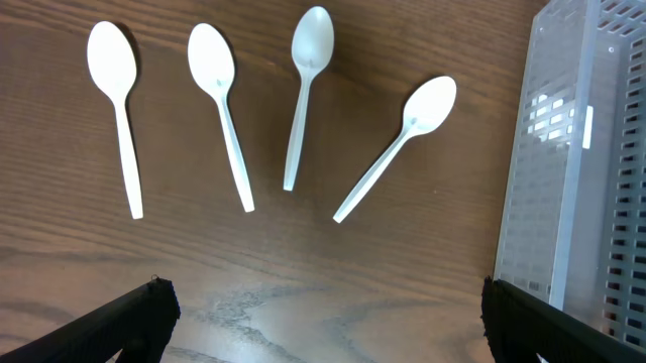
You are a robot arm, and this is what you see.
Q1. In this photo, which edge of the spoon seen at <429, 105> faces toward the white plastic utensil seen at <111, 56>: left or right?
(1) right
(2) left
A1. 2

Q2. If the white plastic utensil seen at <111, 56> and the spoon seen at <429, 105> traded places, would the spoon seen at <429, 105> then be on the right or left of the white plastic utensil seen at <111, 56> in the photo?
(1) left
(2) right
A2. 1

